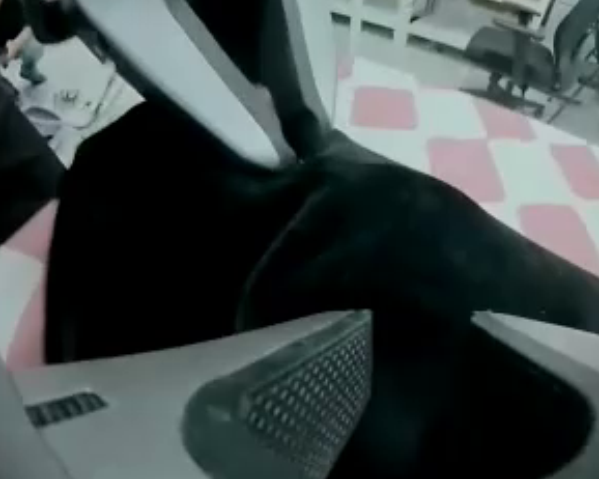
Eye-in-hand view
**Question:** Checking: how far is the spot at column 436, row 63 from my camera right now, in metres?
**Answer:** 1.89 m

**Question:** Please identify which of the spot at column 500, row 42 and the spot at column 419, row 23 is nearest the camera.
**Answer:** The spot at column 500, row 42

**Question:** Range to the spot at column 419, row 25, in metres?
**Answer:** 1.94 m

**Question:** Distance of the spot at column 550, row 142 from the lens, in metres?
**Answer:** 0.25 m

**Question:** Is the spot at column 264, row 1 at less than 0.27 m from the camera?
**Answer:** Yes

